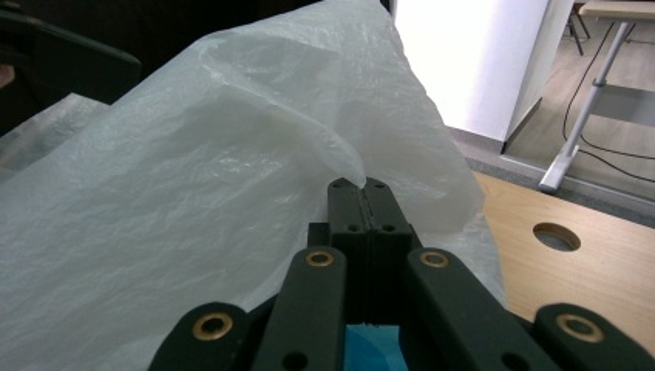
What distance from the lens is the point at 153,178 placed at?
0.124 metres

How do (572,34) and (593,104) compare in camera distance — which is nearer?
(593,104)

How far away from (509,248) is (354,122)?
0.337 m

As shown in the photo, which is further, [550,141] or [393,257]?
[550,141]

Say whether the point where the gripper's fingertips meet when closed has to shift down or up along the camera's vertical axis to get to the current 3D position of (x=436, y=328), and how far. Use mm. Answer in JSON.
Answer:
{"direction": "down", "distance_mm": 17}

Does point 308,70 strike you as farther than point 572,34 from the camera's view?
No

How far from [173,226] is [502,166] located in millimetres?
1829

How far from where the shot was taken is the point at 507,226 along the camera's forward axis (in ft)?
1.370

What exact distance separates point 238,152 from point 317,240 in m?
0.060

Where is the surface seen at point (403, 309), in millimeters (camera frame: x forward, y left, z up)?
(76, -18, -28)

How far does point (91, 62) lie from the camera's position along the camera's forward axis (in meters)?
0.140

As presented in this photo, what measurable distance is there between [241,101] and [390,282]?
89 millimetres

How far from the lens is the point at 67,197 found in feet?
0.394

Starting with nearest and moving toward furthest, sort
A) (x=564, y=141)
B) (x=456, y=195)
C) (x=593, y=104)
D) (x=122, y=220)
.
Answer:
(x=122, y=220) → (x=456, y=195) → (x=593, y=104) → (x=564, y=141)

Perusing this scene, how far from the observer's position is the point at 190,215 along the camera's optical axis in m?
0.127

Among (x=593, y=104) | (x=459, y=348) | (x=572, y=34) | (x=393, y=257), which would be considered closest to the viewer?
(x=459, y=348)

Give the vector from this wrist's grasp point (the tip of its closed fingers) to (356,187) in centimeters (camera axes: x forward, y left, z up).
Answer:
(-0.2, -0.1, 0.6)

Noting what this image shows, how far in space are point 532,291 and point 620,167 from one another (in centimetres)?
179.6

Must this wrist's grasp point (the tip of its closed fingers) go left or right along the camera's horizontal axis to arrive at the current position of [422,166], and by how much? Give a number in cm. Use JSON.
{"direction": "right", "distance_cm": 3.3}

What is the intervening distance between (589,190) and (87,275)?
1868 mm

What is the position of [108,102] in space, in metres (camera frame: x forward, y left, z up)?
(0.150, 0.098, 0.037)

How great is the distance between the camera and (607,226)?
0.413 m

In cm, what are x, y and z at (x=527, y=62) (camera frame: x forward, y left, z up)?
(149.8, -90.2, 55.0)

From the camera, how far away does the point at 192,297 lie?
0.405ft

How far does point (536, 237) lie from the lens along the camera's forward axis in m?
0.407

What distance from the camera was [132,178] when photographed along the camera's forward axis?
12.2 cm

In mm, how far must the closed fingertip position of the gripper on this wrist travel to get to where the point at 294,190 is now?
28
